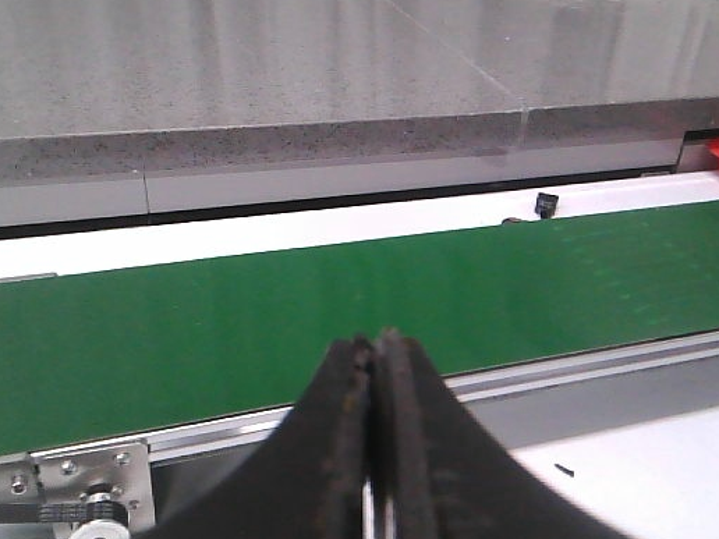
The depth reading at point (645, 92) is 74 cm.
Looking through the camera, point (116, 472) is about 35 cm away.
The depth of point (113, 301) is 43 cm.
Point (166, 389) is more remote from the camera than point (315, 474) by 30 cm.
